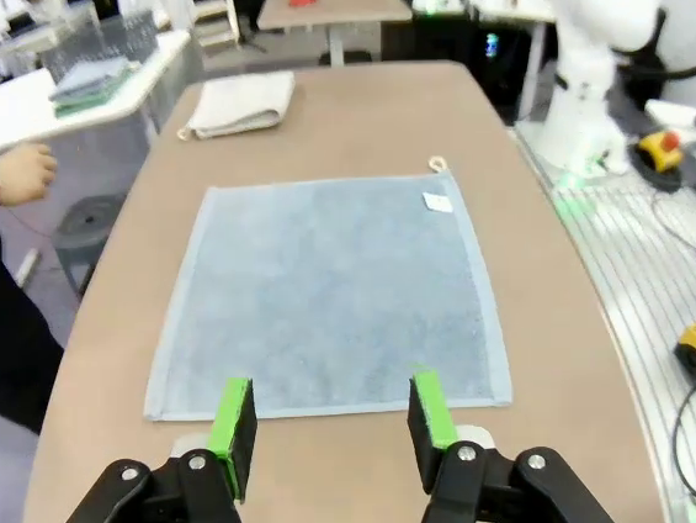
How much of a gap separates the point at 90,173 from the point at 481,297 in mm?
2580

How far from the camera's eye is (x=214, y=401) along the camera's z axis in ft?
1.26

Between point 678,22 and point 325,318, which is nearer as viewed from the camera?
point 325,318

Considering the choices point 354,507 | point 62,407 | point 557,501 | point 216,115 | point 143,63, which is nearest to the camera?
point 557,501

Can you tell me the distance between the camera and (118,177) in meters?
2.26

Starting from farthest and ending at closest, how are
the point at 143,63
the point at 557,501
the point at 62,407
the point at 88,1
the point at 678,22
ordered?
1. the point at 88,1
2. the point at 678,22
3. the point at 143,63
4. the point at 62,407
5. the point at 557,501

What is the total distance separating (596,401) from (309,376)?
27.4cm

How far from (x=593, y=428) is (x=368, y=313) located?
0.25 meters

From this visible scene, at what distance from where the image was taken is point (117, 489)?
0.08m

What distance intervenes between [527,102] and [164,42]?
1.63 meters

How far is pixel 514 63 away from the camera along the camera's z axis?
6.843 feet

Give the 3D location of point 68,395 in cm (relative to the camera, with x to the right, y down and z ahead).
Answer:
(-29.2, 13.8, 38.9)

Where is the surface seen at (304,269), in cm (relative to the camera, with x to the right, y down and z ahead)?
(-4.8, 0.9, 49.1)

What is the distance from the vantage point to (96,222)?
1.32 metres

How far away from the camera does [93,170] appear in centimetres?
234.3

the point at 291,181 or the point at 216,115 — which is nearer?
the point at 291,181

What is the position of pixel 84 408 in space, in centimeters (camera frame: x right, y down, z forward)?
(-26.6, 14.8, 37.9)

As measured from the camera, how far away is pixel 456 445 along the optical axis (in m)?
0.10

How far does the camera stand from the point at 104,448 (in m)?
0.35

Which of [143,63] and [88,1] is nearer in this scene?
[143,63]

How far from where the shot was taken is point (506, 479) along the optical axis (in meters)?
0.10

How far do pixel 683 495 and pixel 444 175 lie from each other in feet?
1.78

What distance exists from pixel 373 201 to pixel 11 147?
936mm
